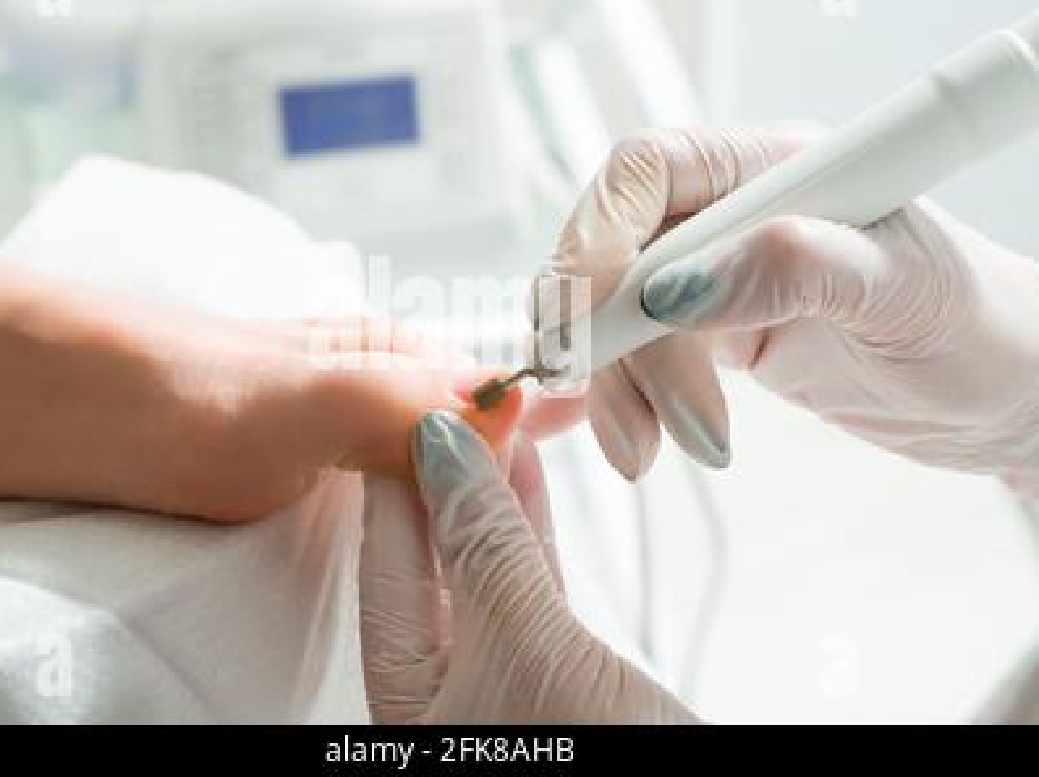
So how far away from us is the blue display screen at (349, 113) in this picture?
Options: 94.2 centimetres | 198.8 centimetres | 136.9 centimetres | 64.9 centimetres

94.2 centimetres

Measure the blue display screen at (349, 113) for me, longest side.
Options: 3.5 centimetres | 11.1 centimetres | 6.2 centimetres | 1.9 centimetres

6.2 centimetres

